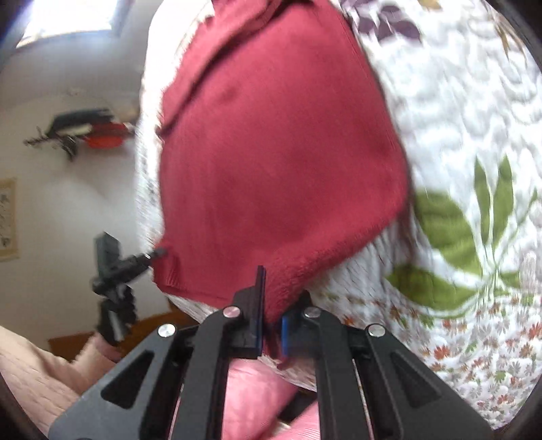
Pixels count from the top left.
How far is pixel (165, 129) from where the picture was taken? 0.388m.
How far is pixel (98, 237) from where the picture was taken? 0.312m.
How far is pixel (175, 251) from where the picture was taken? 0.379m.
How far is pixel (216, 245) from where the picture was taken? 0.261m.
